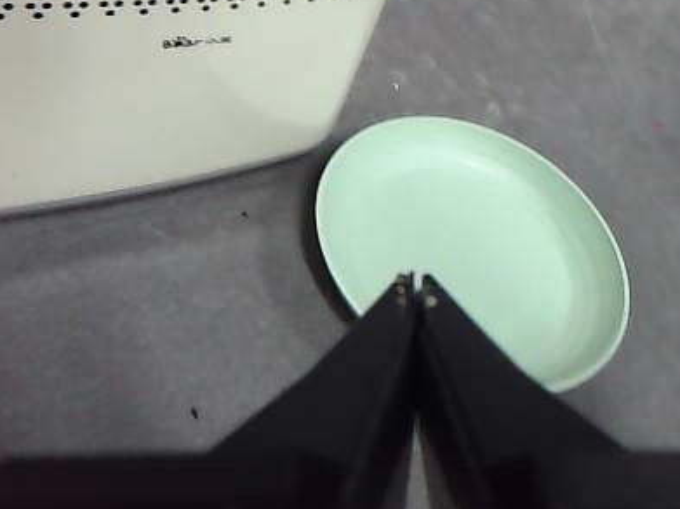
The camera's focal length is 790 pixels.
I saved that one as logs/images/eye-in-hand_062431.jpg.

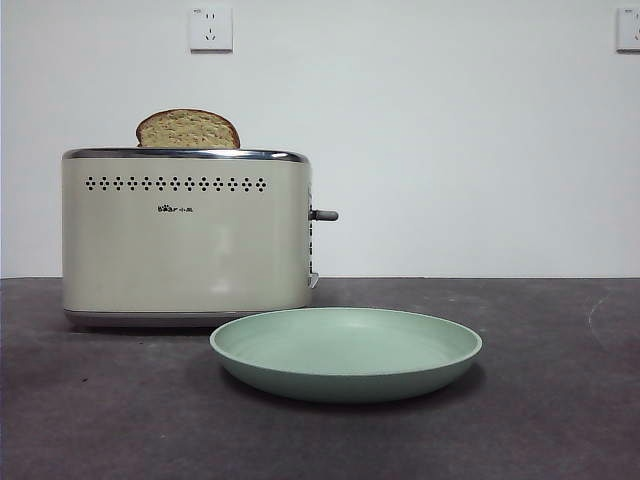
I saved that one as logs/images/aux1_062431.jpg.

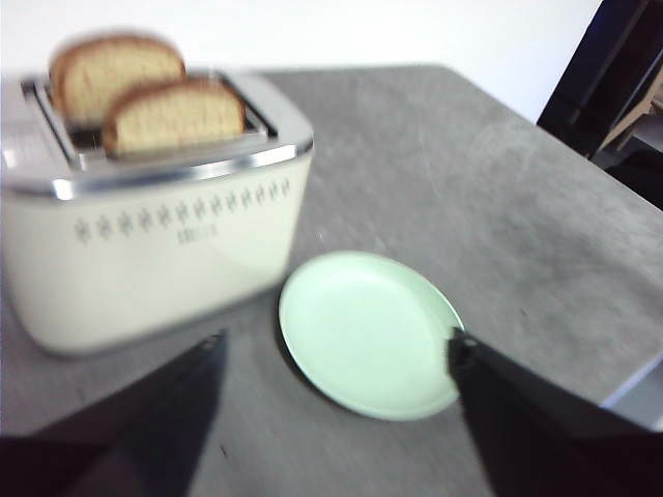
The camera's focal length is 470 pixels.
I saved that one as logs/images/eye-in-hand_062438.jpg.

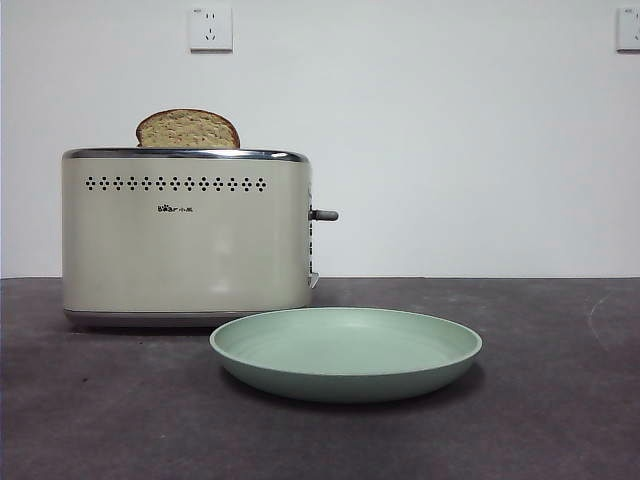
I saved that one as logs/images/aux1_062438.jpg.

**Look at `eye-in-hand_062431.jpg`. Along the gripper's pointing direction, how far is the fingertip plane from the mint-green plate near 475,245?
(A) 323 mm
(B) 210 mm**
A

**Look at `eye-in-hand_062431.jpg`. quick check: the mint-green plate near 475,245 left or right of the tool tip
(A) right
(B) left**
A

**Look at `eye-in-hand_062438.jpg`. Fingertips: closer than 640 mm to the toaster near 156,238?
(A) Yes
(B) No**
A

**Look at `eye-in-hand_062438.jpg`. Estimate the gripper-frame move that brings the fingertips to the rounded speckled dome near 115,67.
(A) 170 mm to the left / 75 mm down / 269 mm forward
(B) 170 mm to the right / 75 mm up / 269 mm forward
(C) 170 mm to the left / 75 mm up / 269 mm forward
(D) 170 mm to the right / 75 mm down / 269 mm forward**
C

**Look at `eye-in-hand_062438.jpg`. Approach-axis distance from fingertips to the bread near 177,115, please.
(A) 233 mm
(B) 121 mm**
A

